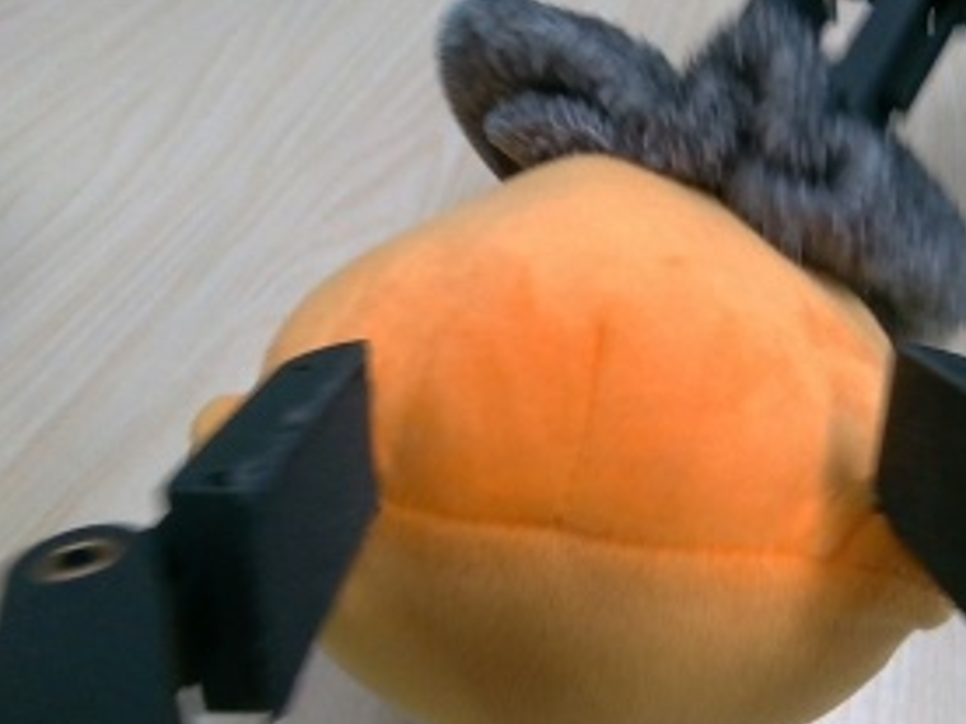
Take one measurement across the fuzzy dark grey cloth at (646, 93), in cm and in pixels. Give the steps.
Real span: about 12.0 cm
Edge pixels: (448, 14), (964, 221)
Apparent span = sqrt((964 - 448)^2 + (221 - 14)^2) = 556 px
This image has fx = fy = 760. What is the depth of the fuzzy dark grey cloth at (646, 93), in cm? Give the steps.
Distance = focal length * real span / apparent span = 760 * 12.0 / 556 = 16.4 cm
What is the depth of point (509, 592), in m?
0.090
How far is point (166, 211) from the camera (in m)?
0.284
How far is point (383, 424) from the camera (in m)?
0.094
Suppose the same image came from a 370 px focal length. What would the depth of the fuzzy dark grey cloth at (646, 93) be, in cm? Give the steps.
Distance = focal length * real span / apparent span = 370 * 12.0 / 556 = 8.0 cm
